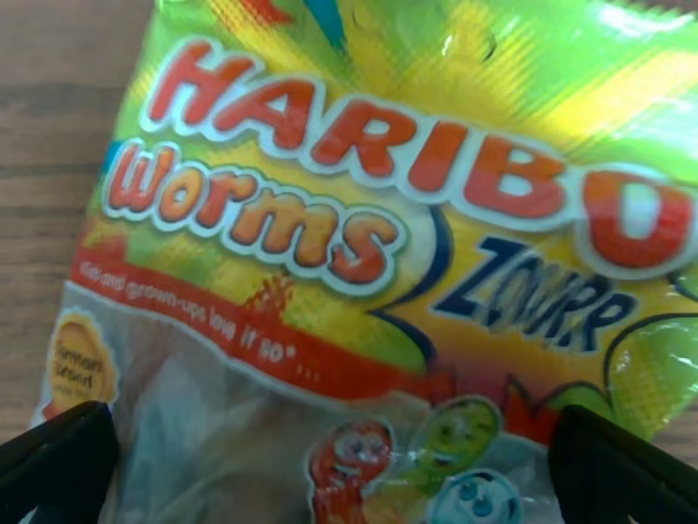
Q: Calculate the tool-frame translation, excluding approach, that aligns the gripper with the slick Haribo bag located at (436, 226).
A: Right 2.0 cm, up 4.1 cm.
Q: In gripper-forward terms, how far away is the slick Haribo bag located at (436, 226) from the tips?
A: 0.8 cm.
